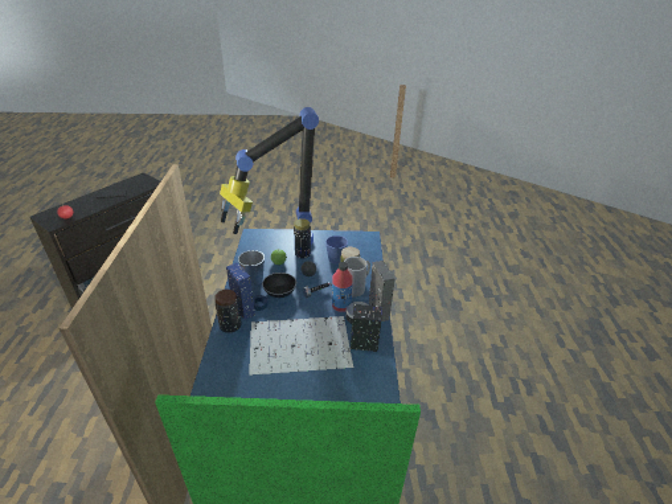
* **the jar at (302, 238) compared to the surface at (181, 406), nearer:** surface at (181, 406)
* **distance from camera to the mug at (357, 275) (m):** 1.5
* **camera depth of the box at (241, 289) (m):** 1.3
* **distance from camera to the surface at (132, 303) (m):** 1.3
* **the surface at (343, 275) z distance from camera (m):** 1.4
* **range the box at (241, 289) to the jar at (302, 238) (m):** 0.4
